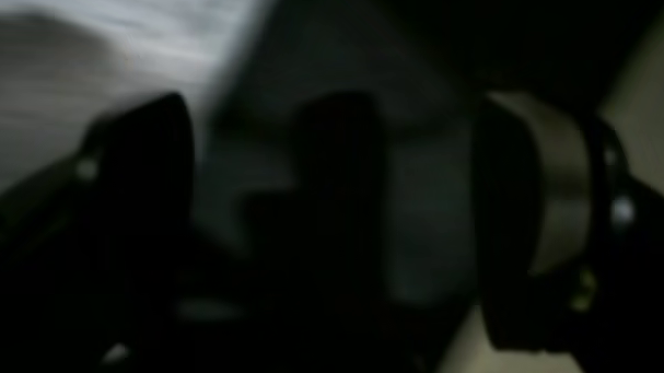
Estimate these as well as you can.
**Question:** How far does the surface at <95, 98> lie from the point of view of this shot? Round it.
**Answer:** 13 cm.

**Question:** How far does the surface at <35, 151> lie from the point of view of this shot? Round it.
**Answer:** 13 cm.

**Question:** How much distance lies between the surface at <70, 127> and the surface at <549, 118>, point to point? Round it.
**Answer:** 10 cm.

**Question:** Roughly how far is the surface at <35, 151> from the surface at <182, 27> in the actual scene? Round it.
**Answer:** 4 cm.

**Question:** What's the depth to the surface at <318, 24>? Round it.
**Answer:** 14 cm.

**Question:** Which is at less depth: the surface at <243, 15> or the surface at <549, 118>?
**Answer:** The surface at <549, 118>.

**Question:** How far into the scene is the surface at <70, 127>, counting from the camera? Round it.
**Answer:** 13 cm.

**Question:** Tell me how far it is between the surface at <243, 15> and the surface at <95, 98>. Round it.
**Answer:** 4 cm.

